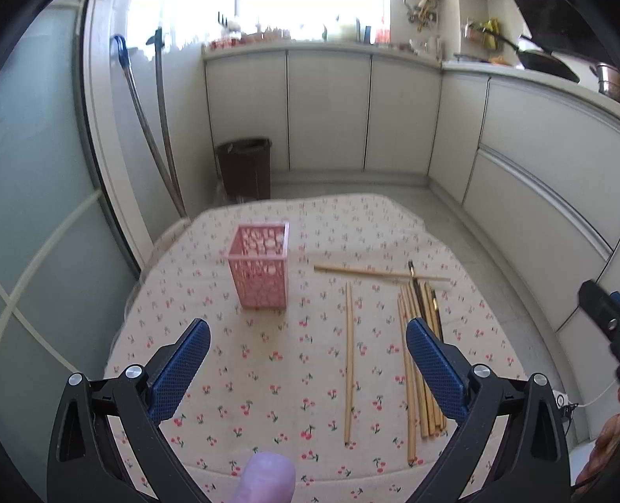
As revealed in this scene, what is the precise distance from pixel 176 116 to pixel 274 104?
19.42 inches

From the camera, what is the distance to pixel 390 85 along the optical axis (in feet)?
3.119

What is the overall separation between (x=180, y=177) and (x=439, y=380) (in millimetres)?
972

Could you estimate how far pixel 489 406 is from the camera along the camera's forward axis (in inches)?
1.72

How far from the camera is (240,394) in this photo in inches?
9.41

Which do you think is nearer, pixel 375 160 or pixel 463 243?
pixel 463 243

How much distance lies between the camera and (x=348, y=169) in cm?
126.6

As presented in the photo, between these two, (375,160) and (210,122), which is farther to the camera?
(375,160)

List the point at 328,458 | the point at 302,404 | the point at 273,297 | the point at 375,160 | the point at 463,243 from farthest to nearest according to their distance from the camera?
the point at 375,160 > the point at 463,243 > the point at 273,297 > the point at 302,404 > the point at 328,458

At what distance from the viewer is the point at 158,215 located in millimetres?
656

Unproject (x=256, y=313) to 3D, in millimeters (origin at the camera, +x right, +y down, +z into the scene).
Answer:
(-78, 90, 337)

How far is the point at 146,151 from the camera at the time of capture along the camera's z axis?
0.551 metres

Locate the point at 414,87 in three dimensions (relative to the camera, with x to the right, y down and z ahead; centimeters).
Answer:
(53.3, -84.6, 94.6)

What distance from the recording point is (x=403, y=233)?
48.0cm

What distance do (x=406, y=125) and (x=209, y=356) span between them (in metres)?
1.315

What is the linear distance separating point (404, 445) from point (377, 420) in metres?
0.046

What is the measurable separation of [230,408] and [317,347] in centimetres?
13.6

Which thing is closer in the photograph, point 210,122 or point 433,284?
point 433,284

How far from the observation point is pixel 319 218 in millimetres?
522

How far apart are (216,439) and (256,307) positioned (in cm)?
19.7

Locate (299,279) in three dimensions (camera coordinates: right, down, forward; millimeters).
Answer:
(-17, 45, 392)

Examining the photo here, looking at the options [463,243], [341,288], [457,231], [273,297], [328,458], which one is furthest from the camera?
[457,231]

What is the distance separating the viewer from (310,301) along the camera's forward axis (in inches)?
14.01
